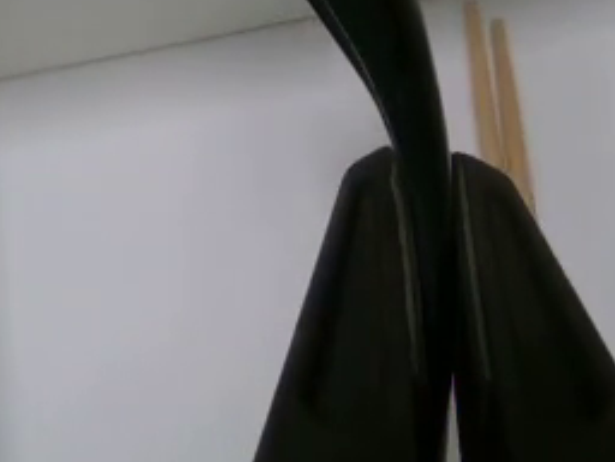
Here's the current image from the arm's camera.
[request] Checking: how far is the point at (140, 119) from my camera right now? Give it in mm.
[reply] 240 millimetres.
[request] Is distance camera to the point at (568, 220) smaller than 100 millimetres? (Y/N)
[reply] N.
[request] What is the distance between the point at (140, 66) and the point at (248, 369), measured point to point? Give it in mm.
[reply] 98 millimetres.
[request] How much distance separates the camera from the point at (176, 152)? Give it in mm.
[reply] 236 millimetres.
